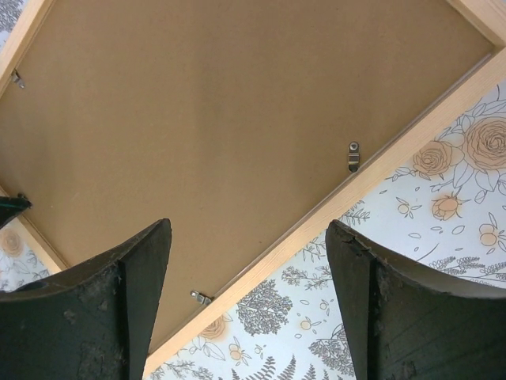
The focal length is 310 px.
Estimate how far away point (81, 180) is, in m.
0.326
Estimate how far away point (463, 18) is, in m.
0.215
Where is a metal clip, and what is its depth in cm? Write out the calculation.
Location: (353, 156)
Edge pixels: (353, 142), (353, 172)
Apparent size = 172 - 142 = 30 px
Real size: about 2.4 cm
Depth = focal length * real size / apparent size = 310 * 2.4 / 30 = 24.8 cm
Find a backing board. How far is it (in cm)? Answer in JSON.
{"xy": [211, 116], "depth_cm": 27.6}
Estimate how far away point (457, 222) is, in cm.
23.6
